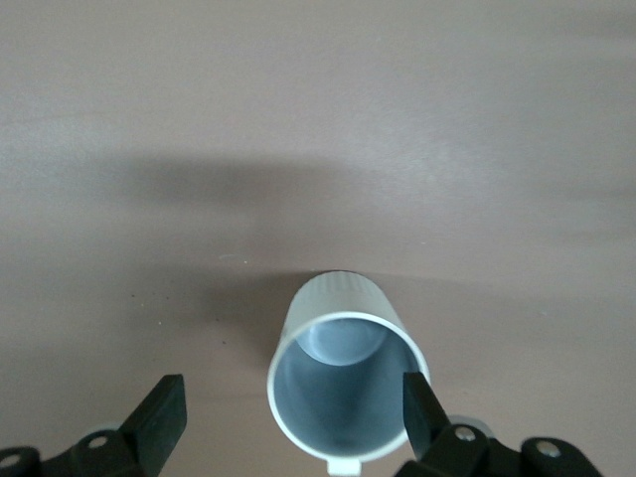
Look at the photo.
distance, fingertips to the cup at (344, 382) = 11.6 centimetres
